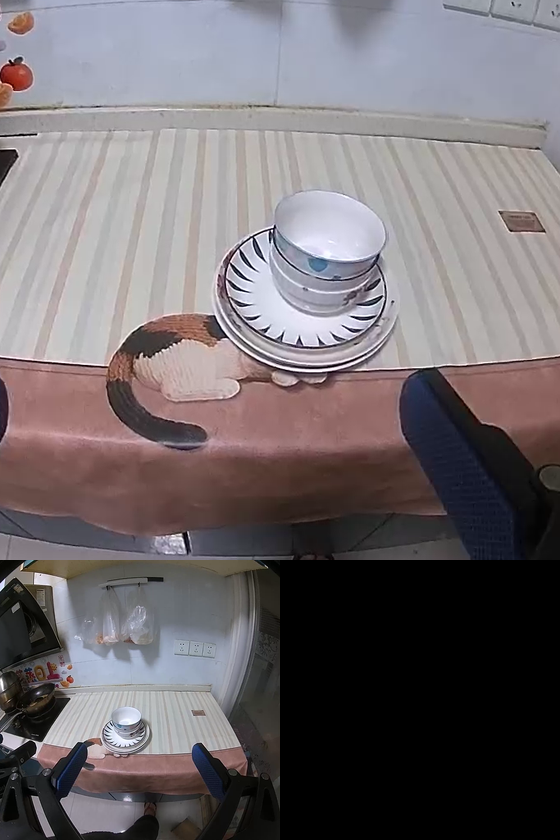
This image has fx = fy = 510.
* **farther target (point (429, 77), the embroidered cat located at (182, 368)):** point (429, 77)
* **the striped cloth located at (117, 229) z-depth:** 64.4 cm
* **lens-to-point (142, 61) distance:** 73.1 cm
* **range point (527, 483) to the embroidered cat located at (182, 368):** 46.4 cm
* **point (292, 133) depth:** 84.4 cm
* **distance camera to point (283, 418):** 49.0 cm
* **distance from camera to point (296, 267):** 48.7 cm
